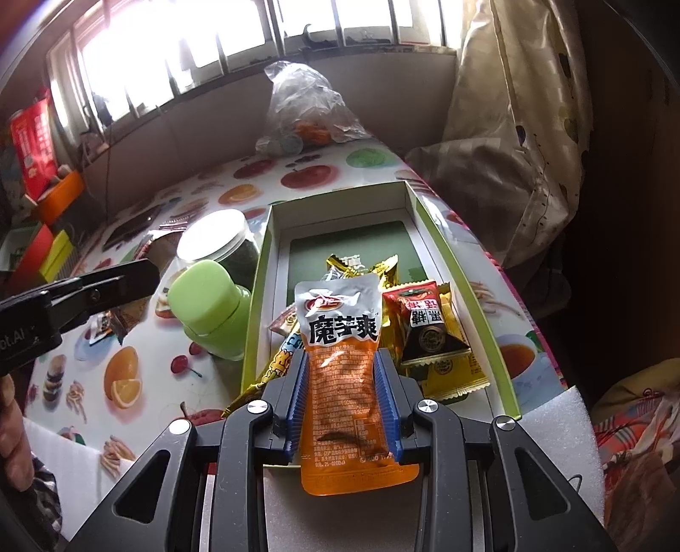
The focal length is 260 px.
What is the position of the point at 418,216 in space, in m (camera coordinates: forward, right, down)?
(0.235, 0.076, -0.069)

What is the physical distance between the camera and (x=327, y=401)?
0.111 m

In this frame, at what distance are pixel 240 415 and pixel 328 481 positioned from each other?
50 millimetres

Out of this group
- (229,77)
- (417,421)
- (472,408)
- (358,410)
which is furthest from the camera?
(229,77)

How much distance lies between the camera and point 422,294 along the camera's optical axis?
0.510 ft

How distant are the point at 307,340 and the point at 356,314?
0.030m

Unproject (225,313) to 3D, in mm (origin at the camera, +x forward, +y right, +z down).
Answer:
(156, -73, 16)

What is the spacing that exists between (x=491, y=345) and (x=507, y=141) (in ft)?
1.782

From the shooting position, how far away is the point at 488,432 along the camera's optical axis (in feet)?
0.214

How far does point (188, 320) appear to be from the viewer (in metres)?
0.144

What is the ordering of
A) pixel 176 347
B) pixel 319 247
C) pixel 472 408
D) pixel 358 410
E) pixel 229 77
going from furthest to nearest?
pixel 229 77
pixel 319 247
pixel 176 347
pixel 472 408
pixel 358 410

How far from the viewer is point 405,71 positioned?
460 millimetres

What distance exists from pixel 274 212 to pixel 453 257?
185 mm

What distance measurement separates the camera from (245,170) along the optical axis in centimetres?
46.8

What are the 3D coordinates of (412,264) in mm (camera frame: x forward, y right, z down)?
(219, 64, -21)

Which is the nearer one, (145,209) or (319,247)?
(319,247)

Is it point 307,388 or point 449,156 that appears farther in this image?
point 449,156

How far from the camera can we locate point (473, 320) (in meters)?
0.149

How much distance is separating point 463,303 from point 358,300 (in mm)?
75

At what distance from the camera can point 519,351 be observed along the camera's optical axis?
0.151 meters

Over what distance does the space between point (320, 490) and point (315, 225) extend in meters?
0.241

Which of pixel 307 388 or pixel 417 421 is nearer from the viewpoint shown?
pixel 417 421

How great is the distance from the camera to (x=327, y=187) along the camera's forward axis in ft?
1.135
